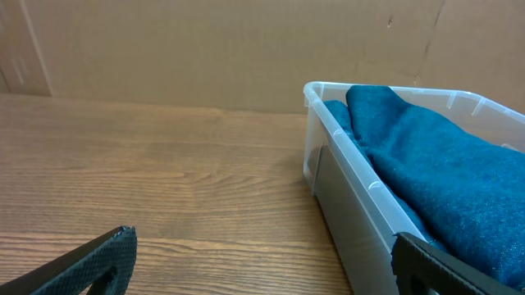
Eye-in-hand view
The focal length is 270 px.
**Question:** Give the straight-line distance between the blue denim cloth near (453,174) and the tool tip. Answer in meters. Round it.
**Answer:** about 0.21 m

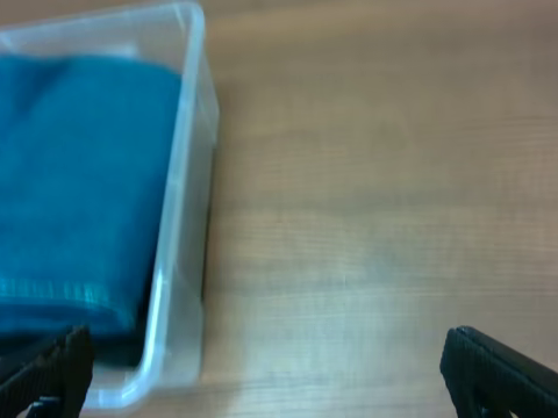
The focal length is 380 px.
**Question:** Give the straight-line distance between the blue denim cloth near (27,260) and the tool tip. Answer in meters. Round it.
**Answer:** about 0.24 m

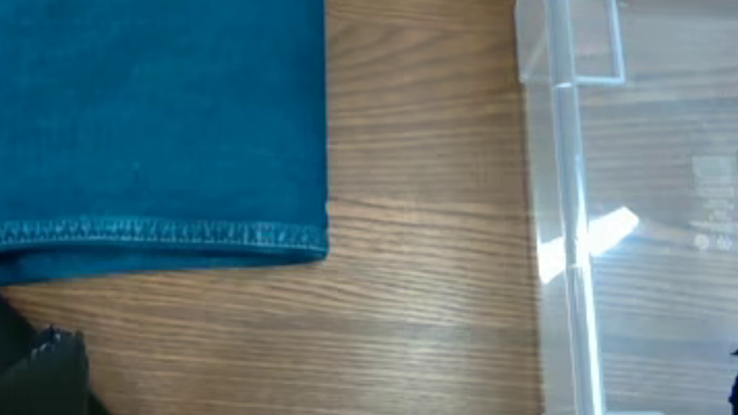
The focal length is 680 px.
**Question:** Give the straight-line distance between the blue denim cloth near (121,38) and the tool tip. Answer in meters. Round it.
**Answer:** about 0.33 m

